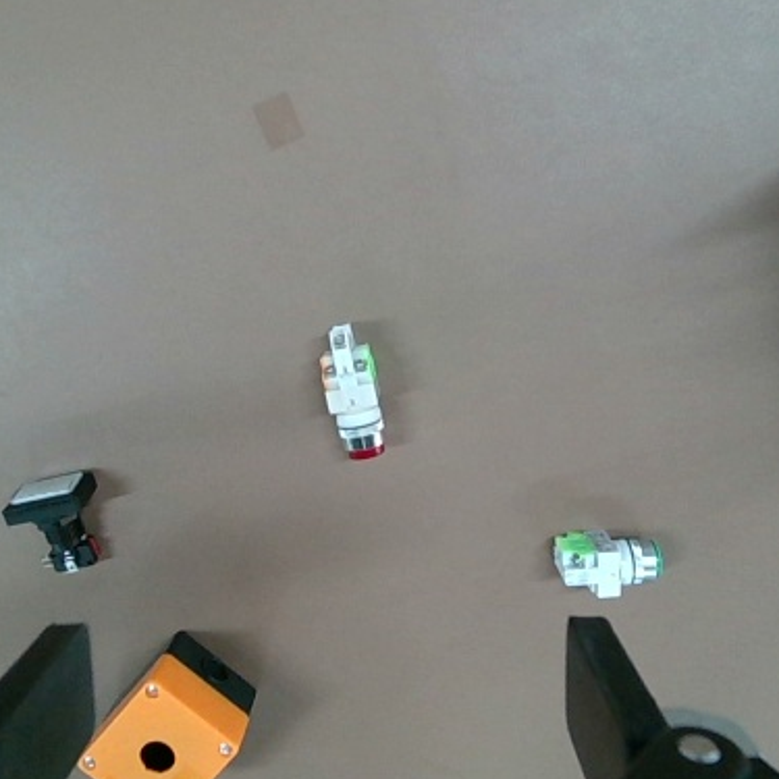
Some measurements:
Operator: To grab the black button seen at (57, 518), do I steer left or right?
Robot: Left.
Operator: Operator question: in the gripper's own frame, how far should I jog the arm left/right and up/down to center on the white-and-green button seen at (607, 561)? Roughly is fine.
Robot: Right 0.15 metres, down 0.11 metres.
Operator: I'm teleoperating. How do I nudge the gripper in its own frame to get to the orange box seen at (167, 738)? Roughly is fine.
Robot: Left 0.12 metres, down 0.21 metres, forward 0.31 metres.
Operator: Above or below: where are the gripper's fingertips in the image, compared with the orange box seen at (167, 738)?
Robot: Above.
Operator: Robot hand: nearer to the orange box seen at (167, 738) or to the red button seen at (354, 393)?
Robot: The red button.
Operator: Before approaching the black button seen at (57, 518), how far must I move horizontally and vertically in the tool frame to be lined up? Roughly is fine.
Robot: Left 0.20 metres, down 0.08 metres.
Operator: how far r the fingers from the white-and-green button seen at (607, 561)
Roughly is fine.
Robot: 0.37 metres.
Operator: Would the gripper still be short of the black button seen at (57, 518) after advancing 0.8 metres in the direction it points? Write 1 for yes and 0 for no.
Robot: 0
